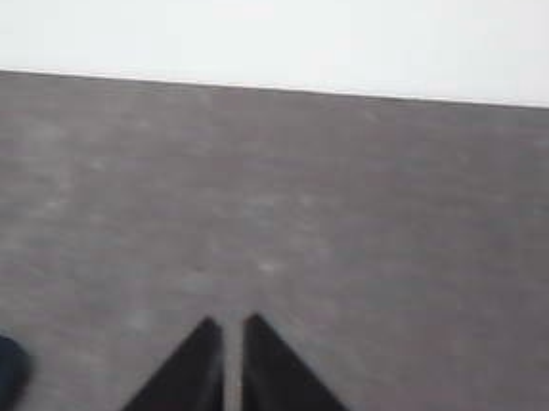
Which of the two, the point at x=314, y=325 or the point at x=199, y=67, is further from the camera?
point at x=199, y=67
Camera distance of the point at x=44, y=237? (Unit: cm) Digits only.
52.0
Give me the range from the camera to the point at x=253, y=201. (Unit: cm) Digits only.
56.7
